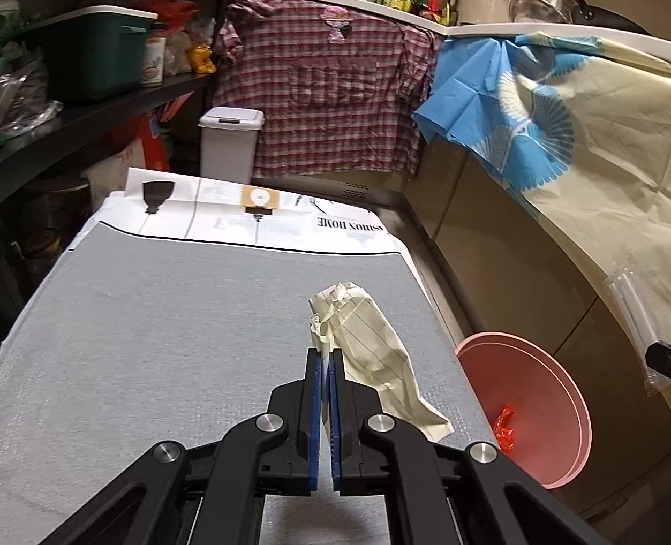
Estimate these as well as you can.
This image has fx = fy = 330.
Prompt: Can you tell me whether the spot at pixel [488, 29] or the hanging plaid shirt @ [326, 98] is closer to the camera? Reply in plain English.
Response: That would be the spot at pixel [488, 29].

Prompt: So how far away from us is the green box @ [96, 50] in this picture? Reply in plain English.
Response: It's about 312 mm away.

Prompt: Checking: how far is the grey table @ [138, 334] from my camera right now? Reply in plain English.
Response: It's 259 mm away.

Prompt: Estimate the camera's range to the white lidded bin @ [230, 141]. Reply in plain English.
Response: It's 909 mm away.

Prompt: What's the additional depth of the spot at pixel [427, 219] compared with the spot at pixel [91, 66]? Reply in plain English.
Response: Approximately 773 mm.

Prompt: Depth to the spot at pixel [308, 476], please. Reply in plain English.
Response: I'd say 58 mm.

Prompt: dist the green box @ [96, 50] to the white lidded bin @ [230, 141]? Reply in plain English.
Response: Close to 601 mm.

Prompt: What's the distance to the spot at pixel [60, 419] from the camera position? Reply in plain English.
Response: The spot at pixel [60, 419] sits about 166 mm away.

